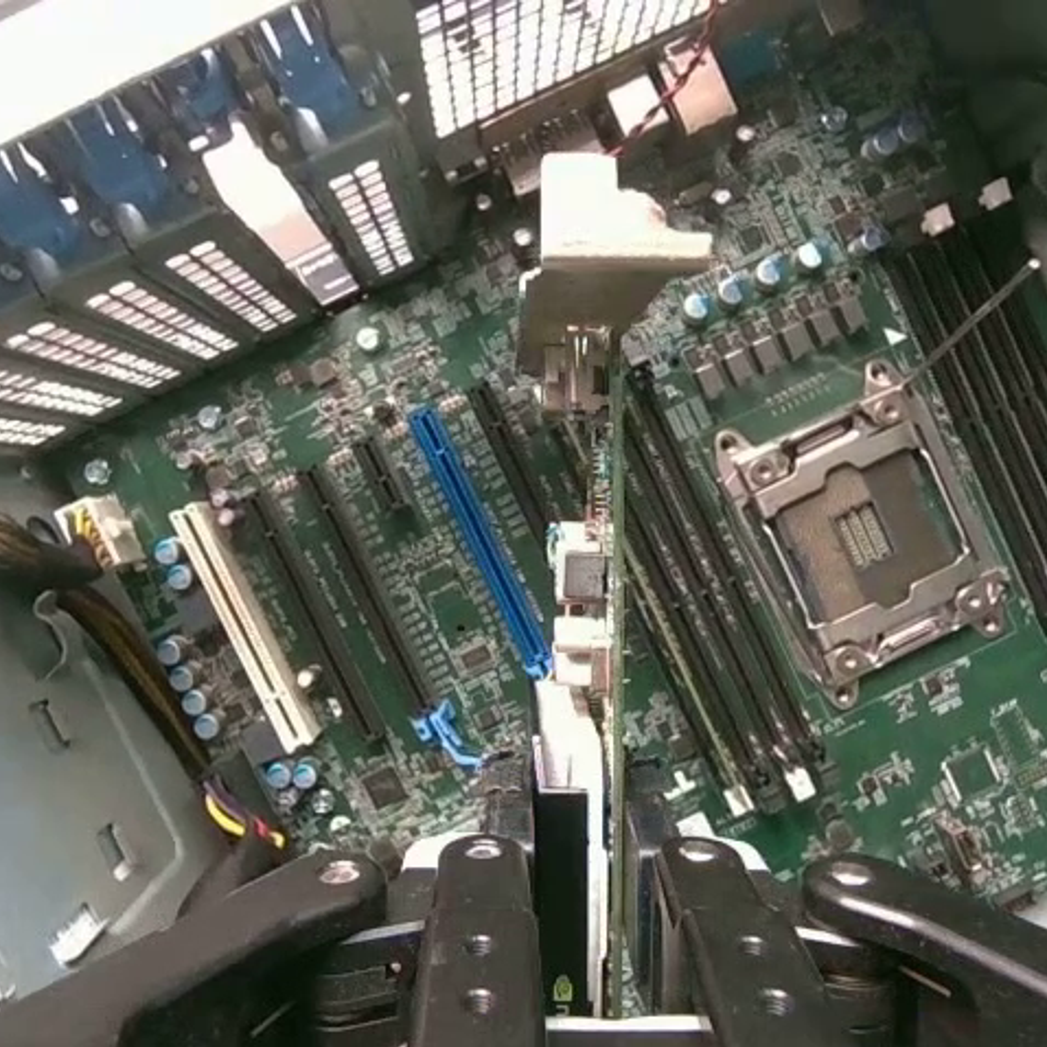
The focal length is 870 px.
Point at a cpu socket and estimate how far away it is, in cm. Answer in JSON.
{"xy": [872, 548], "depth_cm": 28.9}
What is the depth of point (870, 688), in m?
0.29
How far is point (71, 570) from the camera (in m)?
0.23
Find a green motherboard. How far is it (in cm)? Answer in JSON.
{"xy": [951, 756], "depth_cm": 29.5}
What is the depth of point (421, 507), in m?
0.29
